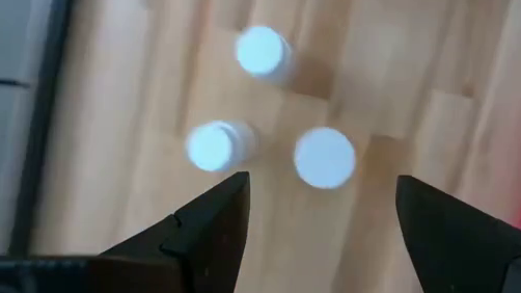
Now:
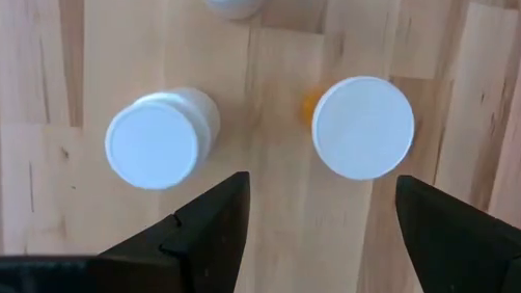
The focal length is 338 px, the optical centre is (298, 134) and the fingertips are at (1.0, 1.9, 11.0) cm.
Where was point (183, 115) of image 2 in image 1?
[227, 135]
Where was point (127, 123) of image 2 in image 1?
[200, 135]
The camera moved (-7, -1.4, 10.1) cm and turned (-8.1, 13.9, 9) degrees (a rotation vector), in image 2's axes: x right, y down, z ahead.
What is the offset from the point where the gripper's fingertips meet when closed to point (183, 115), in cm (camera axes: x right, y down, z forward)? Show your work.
Same point in image 1: (227, 135)
Lens distortion: small
With the camera's turn undone = (227, 135) rotated by (8.1, -13.9, -9) degrees = (131, 104)
Disparity in x = 131 - 183 = -52 px
Pixels from centre = 131 - 298 = -167 px
Depth = (focal length * move right - pixels from centre * move ahead) / disparity = (338 * (-7) - (-167) * 10.1) / (-52) = (-2366 - (-1686.7)) / (-52) = -679.3 / (-52) = 13.1 cm
Right of the camera = (x - centre x) * depth / focal length = (183 - 298) * 13.1 / 338 = -4.5 cm
Down from the camera = (y - centre y) * depth / focal length = (115 - 134) * 13.1 / 338 = -0.7 cm
Offset = (right, down, depth) - fingertips = (-4.5, -0.7, 13.1) - (1.0, 1.9, 11.0) = (-5.5, -2.6, 2.1) cm
Between the fingers? no
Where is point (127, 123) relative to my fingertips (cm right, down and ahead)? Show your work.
Same point in image 1: (200, 135)
Lens distortion: small
With the camera's turn undone = (200, 135) rotated by (8.1, -13.9, -9) degrees = (99, 109)
Disparity in x = 99 - 127 = -28 px
Pixels from centre = 99 - 298 = -199 px
Depth = (focal length * move right - pixels from centre * move ahead) / disparity = (338 * (-7) - (-199) * 10.1) / (-28) = (-2366 - (-2009.9)) / (-28) = -356.1 / (-28) = 12.7 cm
Right of the camera = (x - centre x) * depth / focal length = (127 - 298) * 12.7 / 338 = -6.4 cm
Down from the camera = (y - centre y) * depth / focal length = (123 - 134) * 12.7 / 338 = -0.4 cm
Offset = (right, down, depth) - fingertips = (-6.4, -0.4, 12.7) - (1.0, 1.9, 11.0) = (-7.4, -2.3, 1.7) cm
Between the fingers? no
